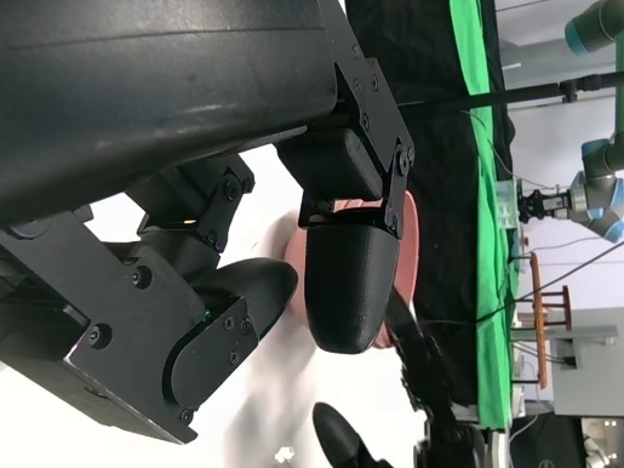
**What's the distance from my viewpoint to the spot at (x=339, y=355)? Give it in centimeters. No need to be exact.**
46 centimeters

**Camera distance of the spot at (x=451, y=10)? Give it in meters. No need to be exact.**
0.83 meters

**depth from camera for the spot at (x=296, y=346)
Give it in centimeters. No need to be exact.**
38 centimeters

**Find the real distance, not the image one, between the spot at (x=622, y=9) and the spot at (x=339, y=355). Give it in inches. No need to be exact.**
53 inches

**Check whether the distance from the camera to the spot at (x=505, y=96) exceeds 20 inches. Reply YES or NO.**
YES

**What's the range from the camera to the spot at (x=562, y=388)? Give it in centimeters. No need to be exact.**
149 centimeters

